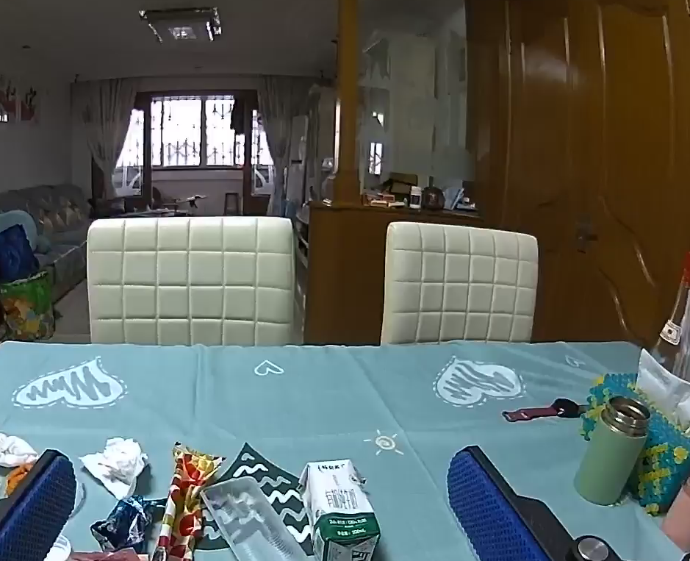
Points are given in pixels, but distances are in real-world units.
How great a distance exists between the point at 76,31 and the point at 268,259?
13.369 feet

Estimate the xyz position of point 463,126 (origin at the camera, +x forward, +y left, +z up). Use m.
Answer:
(2.443, -0.699, 0.883)

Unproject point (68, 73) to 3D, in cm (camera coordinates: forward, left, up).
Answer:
(442.2, 322.6, 269.1)

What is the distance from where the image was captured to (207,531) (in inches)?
13.16

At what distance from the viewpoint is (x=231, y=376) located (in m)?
0.623

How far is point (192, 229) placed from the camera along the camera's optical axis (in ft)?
2.630

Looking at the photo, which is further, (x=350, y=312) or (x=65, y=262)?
(x=65, y=262)

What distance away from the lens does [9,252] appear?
2.245m

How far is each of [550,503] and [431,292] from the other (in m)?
0.579

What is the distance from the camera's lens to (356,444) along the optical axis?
49.6 centimetres

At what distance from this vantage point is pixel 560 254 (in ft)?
5.871

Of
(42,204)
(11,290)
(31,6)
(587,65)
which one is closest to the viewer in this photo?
(587,65)

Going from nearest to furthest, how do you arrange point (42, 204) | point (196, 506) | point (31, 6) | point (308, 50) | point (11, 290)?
point (196, 506)
point (11, 290)
point (31, 6)
point (42, 204)
point (308, 50)

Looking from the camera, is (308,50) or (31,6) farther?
(308,50)

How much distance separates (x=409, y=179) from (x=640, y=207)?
4.539ft

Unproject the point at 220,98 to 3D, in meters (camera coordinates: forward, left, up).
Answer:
(4.728, 1.328, 2.093)

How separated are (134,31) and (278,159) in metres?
2.268

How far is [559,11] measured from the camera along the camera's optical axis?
5.187ft

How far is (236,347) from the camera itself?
722 millimetres

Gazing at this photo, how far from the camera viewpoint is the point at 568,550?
7.4 cm

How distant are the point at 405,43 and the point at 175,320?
2.486m

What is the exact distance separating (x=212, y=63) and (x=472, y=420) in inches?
208.52
